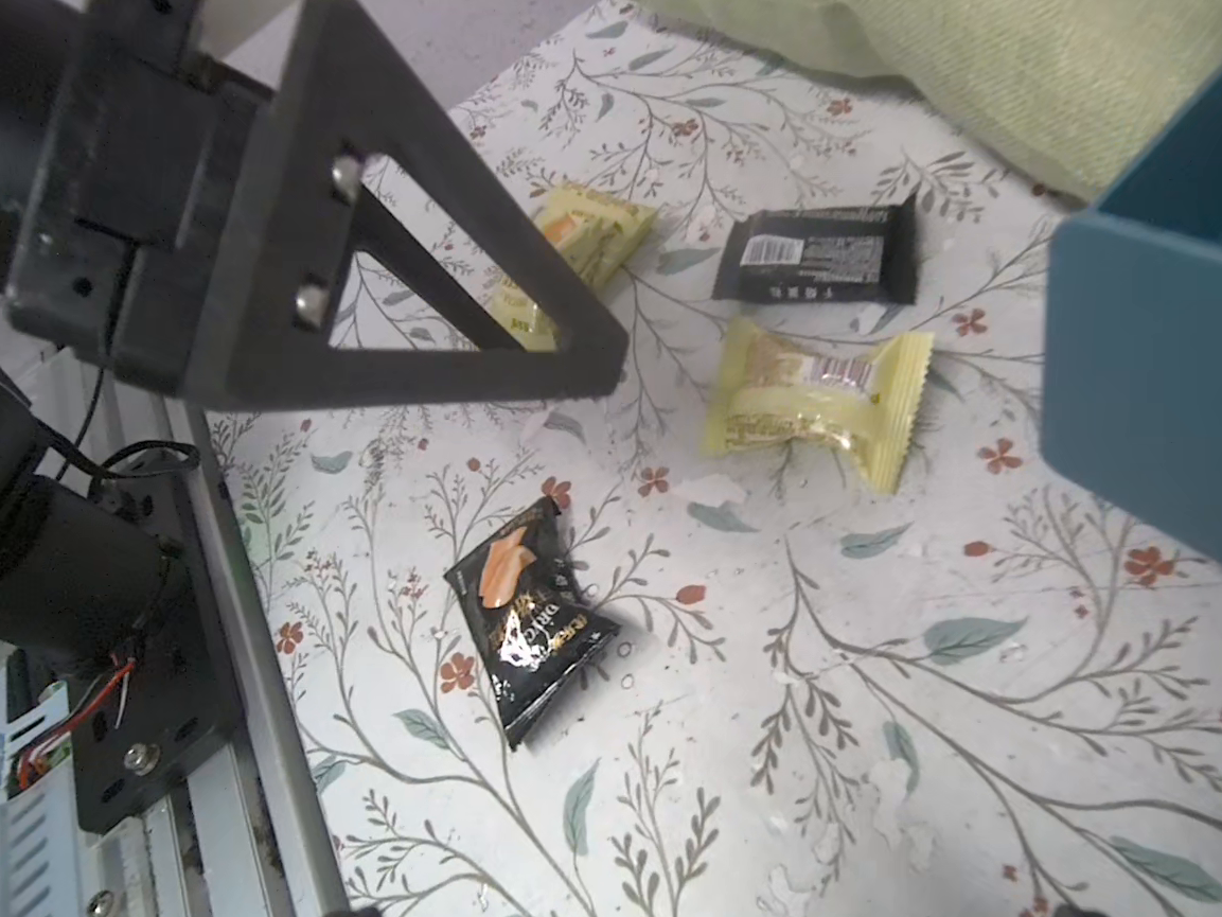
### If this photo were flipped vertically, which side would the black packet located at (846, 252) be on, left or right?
right

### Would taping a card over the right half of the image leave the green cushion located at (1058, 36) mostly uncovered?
no

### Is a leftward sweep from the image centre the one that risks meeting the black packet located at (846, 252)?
no

